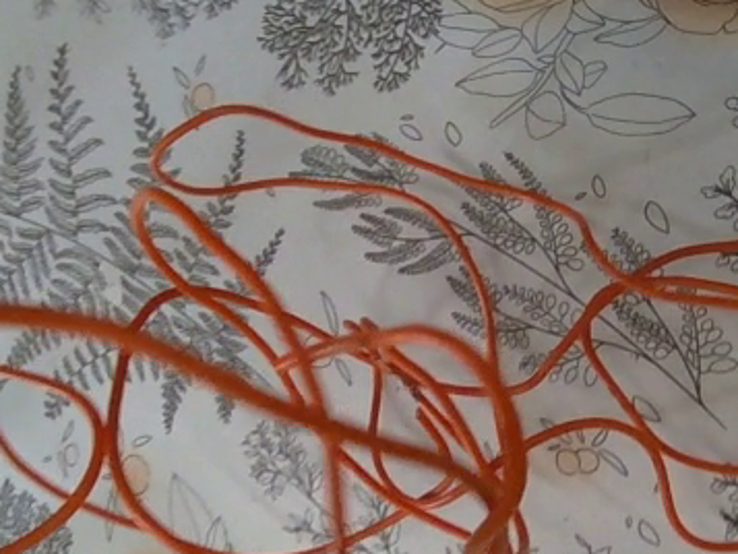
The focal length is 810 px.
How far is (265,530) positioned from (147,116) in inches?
4.41

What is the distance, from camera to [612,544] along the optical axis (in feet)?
0.497

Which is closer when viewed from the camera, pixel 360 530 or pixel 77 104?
pixel 360 530

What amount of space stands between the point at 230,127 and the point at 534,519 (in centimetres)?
12.0

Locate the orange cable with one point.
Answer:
(422, 389)

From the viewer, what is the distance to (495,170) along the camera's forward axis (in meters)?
0.170

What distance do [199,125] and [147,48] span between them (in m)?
0.029

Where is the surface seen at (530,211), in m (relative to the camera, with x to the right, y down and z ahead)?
(0.033, -0.013, 0.166)

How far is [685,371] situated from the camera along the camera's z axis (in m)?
0.147

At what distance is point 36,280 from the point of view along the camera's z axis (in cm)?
23.9

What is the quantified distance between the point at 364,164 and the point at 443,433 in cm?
6.3

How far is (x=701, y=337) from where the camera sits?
0.480 feet

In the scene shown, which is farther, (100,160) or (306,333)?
(100,160)

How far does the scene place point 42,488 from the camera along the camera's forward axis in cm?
23.2

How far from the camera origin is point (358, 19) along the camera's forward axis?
190 mm

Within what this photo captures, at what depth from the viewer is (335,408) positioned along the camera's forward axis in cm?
18.5

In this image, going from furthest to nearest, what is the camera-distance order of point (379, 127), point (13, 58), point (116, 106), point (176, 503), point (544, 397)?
1. point (13, 58)
2. point (116, 106)
3. point (176, 503)
4. point (379, 127)
5. point (544, 397)

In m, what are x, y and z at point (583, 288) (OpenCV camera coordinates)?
(0.043, 0.002, 0.159)
